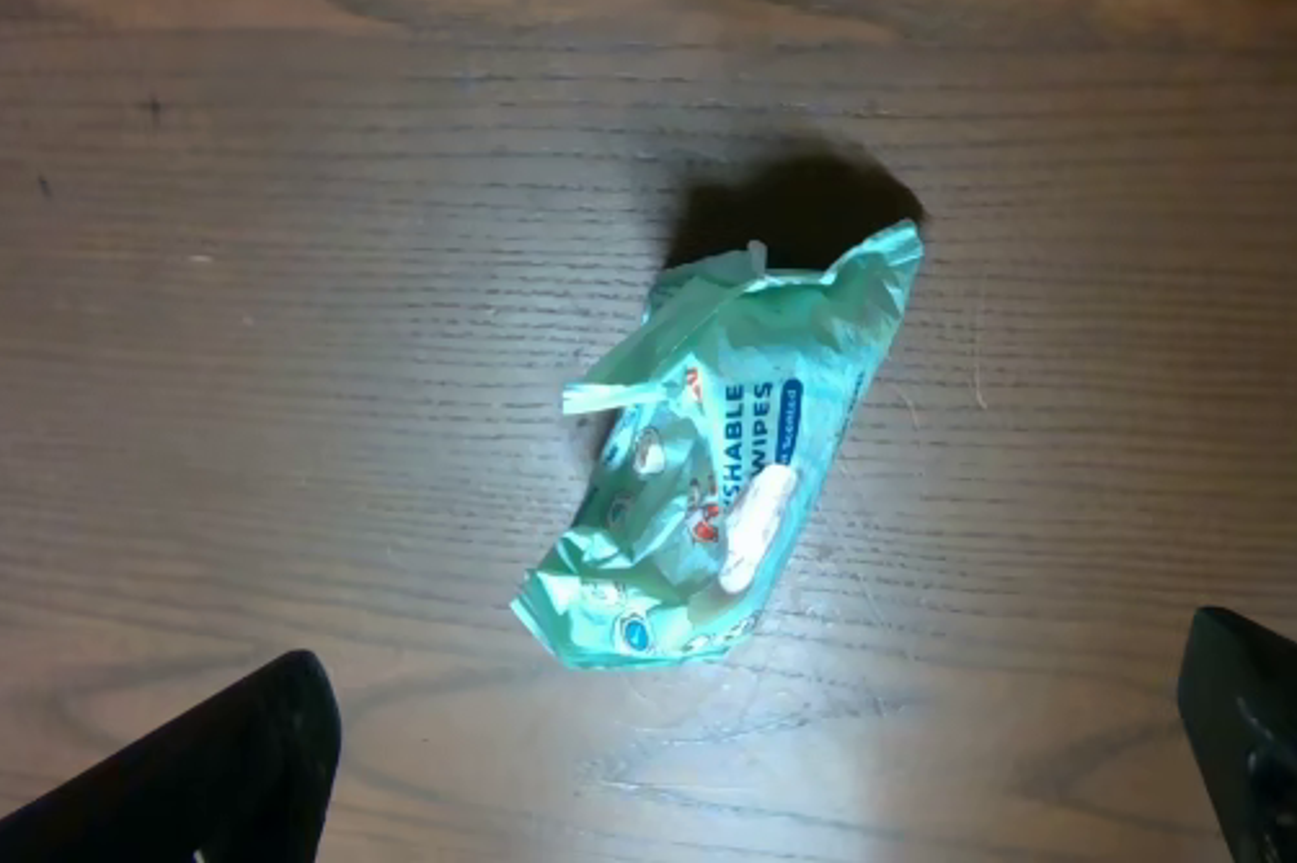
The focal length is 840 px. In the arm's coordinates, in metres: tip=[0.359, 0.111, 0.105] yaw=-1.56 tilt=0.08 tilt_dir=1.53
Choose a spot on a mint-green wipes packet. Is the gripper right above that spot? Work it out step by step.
Mint-green wipes packet: pixel (716, 461)
Where the gripper would land: (763, 425)
Offset right in the picture ≈ -0.009 m
Offset up in the picture ≈ -0.007 m
Picture right, in the arm's axes = (cos(yaw), sin(yaw)) = (cos(-1.56), sin(-1.56)) = (0.011, -1.000)
Picture up, in the arm's axes = (-sin(yaw), cos(yaw)) = (1.000, 0.011)
Move = offset right × picture right + offset up × picture up = -0.009 × (0.011, -1.000) + (-0.007) × (1.000, 0.011) = (-0.007, 0.009) m
Goal = tip + move = (0.359, 0.111) + (-0.007, 0.009) = (0.352, 0.120) m
Length of the move = √((-0.007)² + 0.009²) = 0.011 m
Lined up (within 0.02 m)? 0.011 < 0.02, so yes
